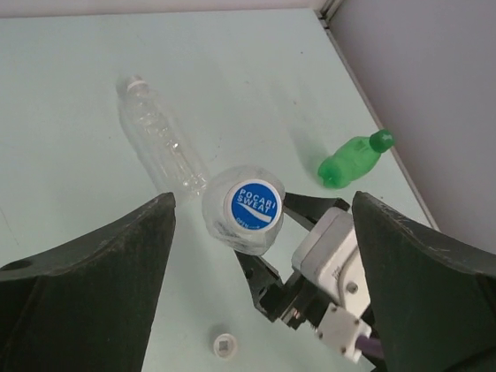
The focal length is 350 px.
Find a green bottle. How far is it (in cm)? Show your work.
Position in the image: (351, 162)
Edge pixels: (345, 144), (367, 172)
Apparent size = √((367 - 345)² + (172 - 144)²) = 36 px
Physical size ≈ 5.8 cm
Depth = focal length · physical size / apparent size = 350 · 5.8 / 36 = 56.4 cm
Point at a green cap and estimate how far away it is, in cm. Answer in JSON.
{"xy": [384, 138], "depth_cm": 49.7}
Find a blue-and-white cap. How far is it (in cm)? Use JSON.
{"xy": [254, 204], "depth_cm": 18.5}
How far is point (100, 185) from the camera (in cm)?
48.2
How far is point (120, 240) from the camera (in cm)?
9.7
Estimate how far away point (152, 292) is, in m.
0.123
